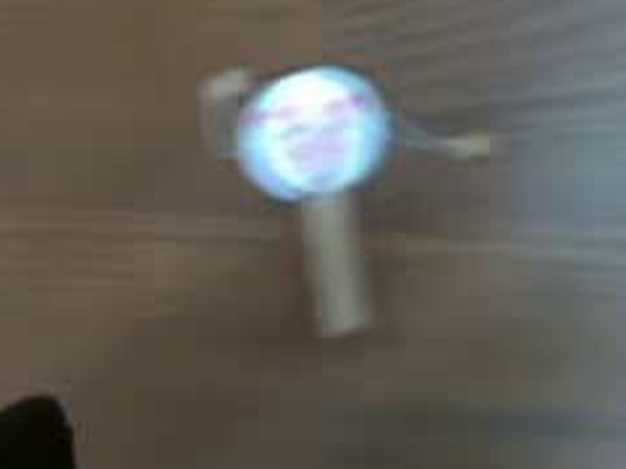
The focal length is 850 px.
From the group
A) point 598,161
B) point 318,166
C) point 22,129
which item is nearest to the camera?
point 598,161

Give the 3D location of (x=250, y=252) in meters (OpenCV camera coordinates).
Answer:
(-0.023, 0.007, 0.353)

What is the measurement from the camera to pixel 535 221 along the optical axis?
32.7 centimetres

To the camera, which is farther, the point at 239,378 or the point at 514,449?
the point at 239,378

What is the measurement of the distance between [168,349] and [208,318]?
0.066 feet

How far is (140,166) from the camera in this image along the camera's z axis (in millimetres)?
363

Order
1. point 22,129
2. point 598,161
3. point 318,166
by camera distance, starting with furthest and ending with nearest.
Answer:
1. point 22,129
2. point 318,166
3. point 598,161

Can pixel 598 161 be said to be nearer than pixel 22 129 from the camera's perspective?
Yes

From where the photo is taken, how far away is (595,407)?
324mm

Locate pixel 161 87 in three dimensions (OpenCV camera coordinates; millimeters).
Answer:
(-60, -60, 359)

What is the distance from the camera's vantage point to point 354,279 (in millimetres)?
344

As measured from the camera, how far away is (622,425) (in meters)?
0.322

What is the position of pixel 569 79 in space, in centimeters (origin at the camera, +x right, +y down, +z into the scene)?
(10.1, -6.0, 32.1)

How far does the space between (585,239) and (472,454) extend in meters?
0.094

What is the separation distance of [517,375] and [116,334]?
16.0 cm

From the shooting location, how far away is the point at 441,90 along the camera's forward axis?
333 millimetres

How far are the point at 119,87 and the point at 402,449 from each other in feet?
0.603

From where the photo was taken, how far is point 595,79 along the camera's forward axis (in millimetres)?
318

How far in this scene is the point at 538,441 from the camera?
1.083 ft

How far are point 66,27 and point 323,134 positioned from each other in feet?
0.379

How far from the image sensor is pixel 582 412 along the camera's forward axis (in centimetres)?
32.5

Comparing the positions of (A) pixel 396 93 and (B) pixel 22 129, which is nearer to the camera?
(A) pixel 396 93

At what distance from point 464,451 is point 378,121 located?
0.134m
